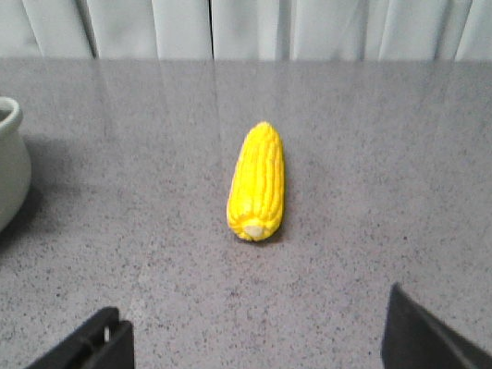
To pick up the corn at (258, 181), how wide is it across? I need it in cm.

5.1 cm.

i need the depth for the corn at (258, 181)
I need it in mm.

419 mm.

